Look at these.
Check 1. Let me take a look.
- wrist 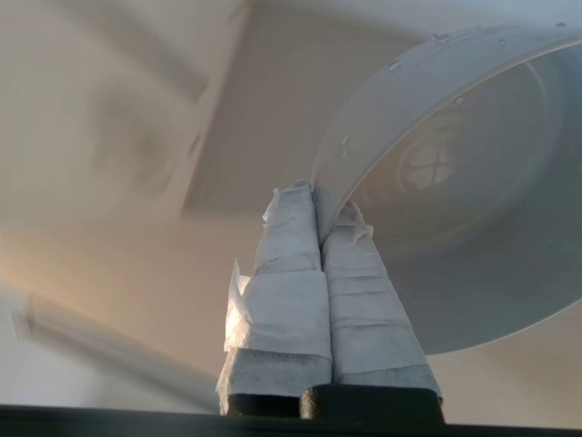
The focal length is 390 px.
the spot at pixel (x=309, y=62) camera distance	59 centimetres.
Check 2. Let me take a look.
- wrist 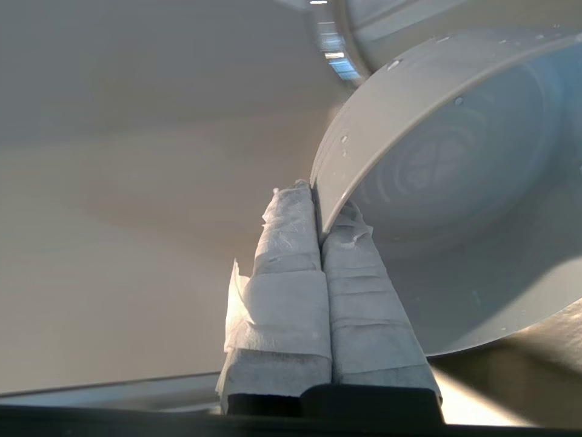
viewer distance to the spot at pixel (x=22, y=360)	49 centimetres.
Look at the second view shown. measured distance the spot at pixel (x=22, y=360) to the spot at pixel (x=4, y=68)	37 centimetres.
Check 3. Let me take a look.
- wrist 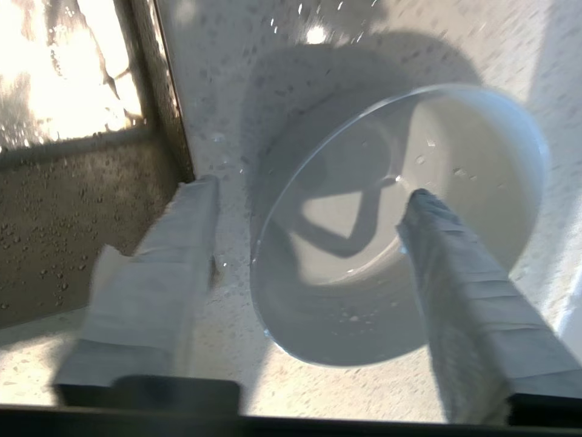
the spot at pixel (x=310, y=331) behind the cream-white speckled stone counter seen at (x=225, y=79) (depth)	4 centimetres.
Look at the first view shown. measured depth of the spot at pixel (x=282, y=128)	60 centimetres.
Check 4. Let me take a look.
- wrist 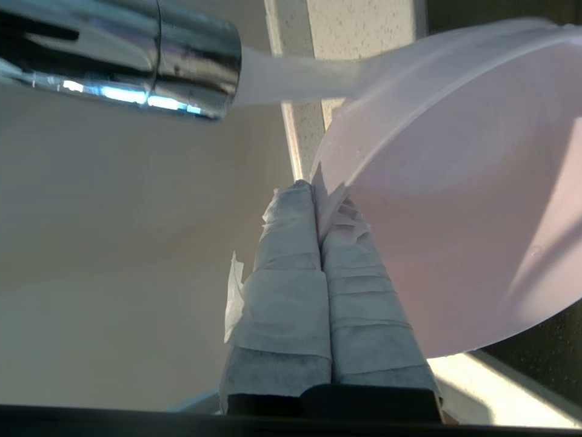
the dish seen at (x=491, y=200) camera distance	19 centimetres.
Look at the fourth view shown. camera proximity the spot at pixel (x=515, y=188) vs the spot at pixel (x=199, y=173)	The spot at pixel (x=515, y=188).
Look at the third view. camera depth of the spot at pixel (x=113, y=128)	33 centimetres.
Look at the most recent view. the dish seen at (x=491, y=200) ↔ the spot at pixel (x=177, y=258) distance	36 centimetres.
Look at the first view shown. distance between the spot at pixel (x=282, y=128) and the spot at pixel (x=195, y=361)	40 centimetres.
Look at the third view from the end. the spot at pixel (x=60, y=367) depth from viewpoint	52 centimetres.
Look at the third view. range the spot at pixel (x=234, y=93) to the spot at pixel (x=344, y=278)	11 centimetres.
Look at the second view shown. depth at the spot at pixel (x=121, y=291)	54 centimetres.
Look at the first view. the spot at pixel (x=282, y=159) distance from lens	60 centimetres.
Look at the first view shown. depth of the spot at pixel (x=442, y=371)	57 centimetres.
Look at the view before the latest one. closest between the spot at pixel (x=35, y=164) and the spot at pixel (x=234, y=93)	The spot at pixel (x=234, y=93).
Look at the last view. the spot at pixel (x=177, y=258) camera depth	46 centimetres.
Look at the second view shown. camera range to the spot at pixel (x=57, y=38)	47 centimetres.
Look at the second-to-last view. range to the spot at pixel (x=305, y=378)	24 centimetres.
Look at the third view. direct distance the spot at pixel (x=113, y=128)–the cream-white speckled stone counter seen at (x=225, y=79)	23 centimetres.
